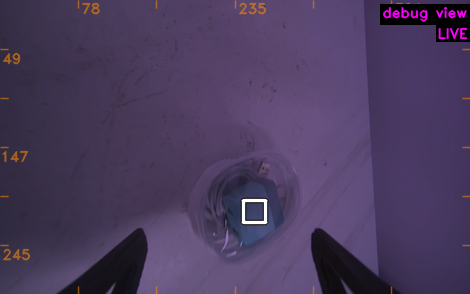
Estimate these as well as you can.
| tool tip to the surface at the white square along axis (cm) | 3.9 |
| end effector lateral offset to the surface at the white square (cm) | right: 2.0 |
